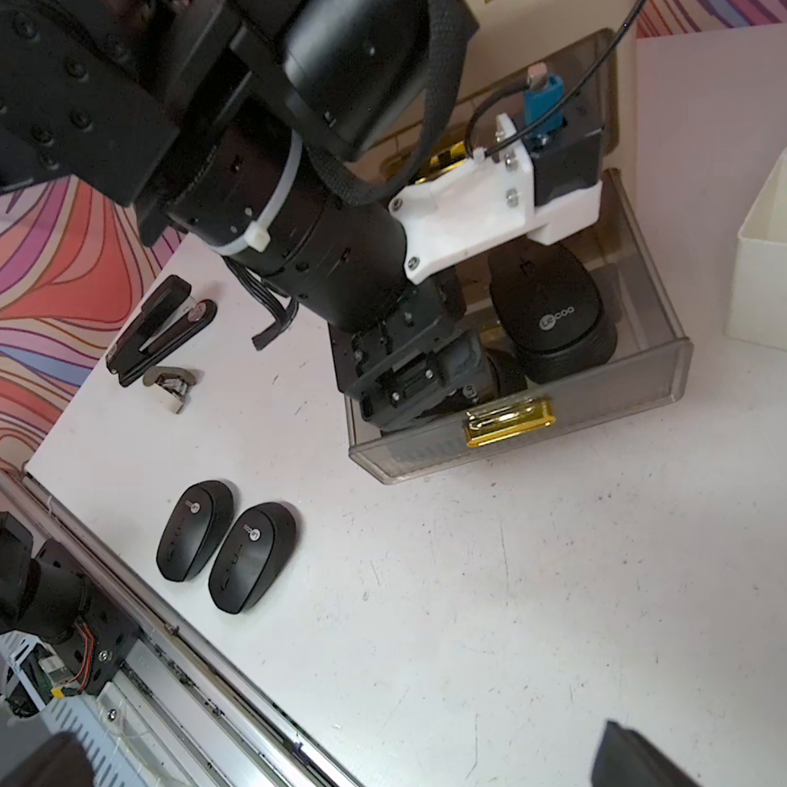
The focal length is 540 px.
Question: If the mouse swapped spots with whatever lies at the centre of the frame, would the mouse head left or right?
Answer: right

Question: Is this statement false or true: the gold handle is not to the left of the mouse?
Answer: true

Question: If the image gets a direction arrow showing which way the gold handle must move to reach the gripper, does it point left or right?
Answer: left

